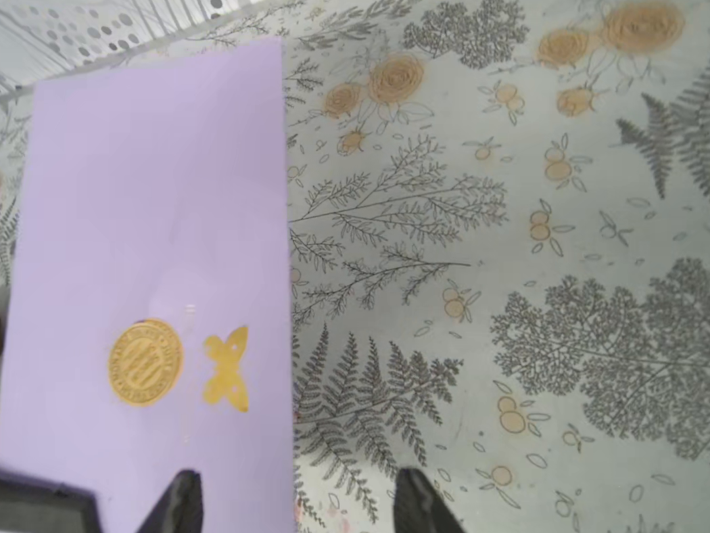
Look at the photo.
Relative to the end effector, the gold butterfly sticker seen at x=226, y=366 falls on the left.
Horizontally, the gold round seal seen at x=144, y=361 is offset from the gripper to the left.
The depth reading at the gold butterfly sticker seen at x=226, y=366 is 0.145 metres.
